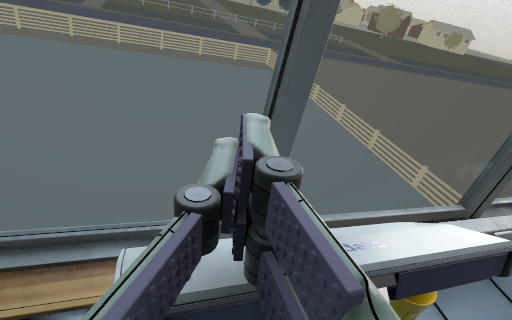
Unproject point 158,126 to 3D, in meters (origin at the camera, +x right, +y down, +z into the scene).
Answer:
(-1.191, -0.409, 3.555)

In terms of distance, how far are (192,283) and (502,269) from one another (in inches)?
8.23

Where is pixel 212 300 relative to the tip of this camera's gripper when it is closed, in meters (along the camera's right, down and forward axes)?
(-0.010, 0.051, -0.014)

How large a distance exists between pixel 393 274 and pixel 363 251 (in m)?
0.02

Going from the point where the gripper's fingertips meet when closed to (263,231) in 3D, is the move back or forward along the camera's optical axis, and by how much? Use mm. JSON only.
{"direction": "back", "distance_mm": 31}

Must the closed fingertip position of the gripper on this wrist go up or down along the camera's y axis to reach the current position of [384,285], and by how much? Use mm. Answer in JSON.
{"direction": "down", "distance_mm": 59}

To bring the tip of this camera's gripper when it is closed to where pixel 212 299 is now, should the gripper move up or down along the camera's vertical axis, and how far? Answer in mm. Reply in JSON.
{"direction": "down", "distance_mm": 52}

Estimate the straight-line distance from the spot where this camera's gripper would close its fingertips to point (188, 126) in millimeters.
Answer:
3721

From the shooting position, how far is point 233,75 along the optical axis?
6041 millimetres

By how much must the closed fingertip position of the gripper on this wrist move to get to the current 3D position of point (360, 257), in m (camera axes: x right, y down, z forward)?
(0.064, 0.048, 0.027)

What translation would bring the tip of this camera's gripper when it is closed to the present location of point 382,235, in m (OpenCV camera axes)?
(0.094, 0.047, 0.069)

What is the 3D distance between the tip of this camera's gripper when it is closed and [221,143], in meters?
0.01

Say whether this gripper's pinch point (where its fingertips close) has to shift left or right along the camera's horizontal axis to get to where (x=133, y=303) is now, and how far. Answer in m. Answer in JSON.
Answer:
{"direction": "left", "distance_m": 0.017}

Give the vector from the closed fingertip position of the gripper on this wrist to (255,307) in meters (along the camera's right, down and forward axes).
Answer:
(0.008, 0.058, -0.005)

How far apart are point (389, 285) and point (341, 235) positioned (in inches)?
1.99

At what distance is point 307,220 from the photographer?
67 mm

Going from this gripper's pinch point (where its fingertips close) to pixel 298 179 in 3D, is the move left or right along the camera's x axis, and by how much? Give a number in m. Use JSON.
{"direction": "right", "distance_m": 0.020}

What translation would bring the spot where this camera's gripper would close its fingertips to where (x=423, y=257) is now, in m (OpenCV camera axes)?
(0.102, 0.050, 0.033)

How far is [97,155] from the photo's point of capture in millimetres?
2817

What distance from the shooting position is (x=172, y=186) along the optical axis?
2.68 meters
